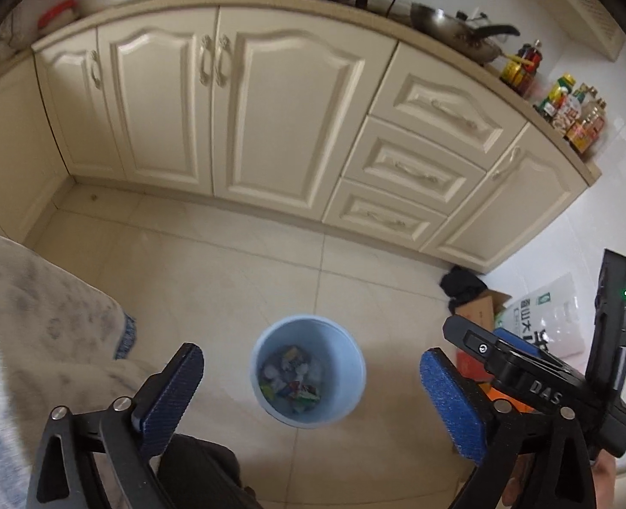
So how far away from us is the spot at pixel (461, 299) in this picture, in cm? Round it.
The spot at pixel (461, 299) sits about 97 cm away.

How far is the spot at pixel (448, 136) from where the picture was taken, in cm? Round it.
It's 58 cm away.

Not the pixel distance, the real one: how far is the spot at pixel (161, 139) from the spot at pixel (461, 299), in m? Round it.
approx 1.22 m

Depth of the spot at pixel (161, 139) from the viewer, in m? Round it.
Looks like 0.69 m.

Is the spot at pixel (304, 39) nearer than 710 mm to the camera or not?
yep

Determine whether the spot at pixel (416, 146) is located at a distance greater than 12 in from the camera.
yep

